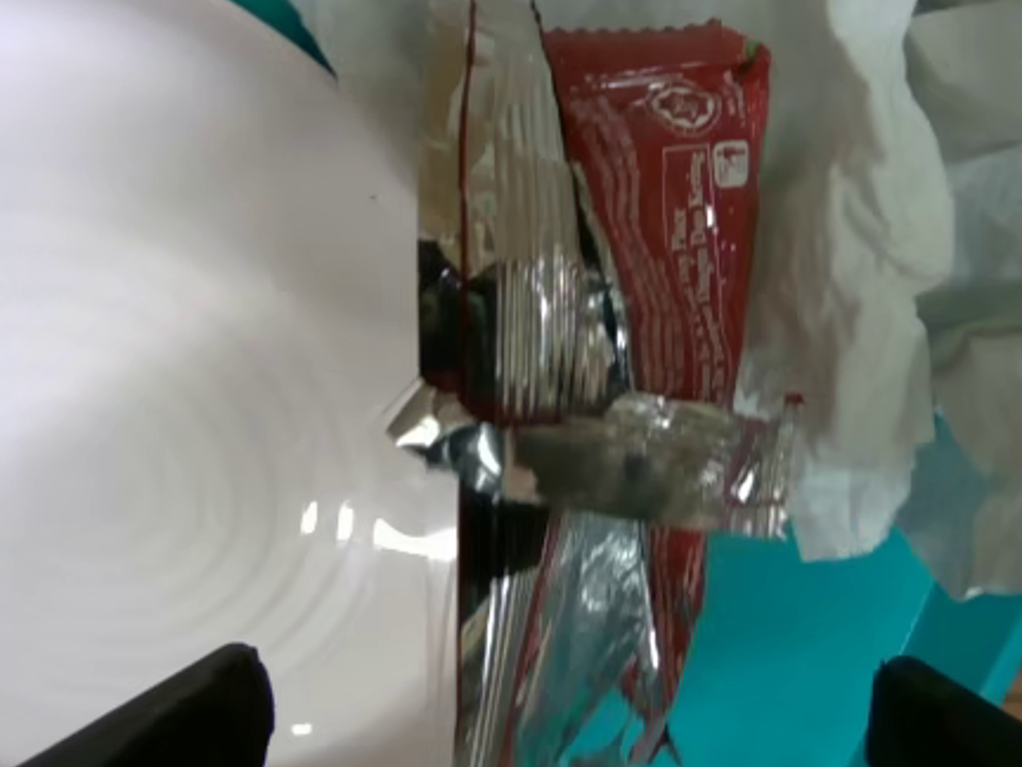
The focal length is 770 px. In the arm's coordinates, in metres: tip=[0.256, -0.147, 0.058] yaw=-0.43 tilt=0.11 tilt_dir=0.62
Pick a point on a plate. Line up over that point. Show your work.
Plate: at (121, 495)
Spot straight below the gripper: (562, 642)
Gap right in the picture ≈ -0.084 m
Gap up in the picture ≈ -0.002 m
Picture right, in the arm's axes = (cos(yaw), sin(yaw)) = (cos(-0.43), sin(-0.43)) = (0.909, -0.417)
Picture up, in the arm's axes = (-sin(yaw), cos(yaw)) = (0.417, 0.909)
Move = gap right × picture right + gap up × picture up = -0.084 × (0.909, -0.417) + (-0.002) × (0.417, 0.909) = (-0.077, 0.033) m
Goal = tip + move = (0.256, -0.147) + (-0.077, 0.033) = (0.179, -0.114) m
Distance to move = √((-0.077)² + 0.033²) = 0.084 m
Already lined up (within 0.02 m)? 0.084 ≥ 0.02, so no
